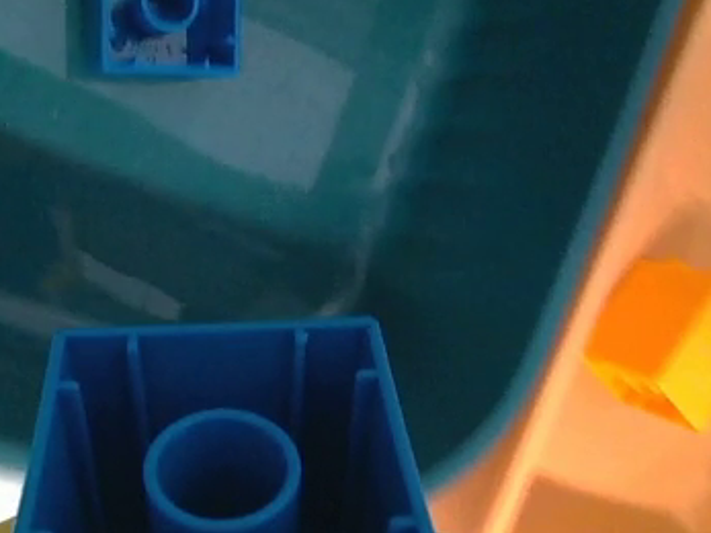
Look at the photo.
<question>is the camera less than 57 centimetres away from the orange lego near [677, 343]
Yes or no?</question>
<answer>Yes.</answer>
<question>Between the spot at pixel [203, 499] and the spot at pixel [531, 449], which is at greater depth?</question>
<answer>The spot at pixel [531, 449].</answer>
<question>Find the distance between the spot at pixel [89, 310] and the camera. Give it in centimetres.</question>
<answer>Approximately 19.5 centimetres.</answer>
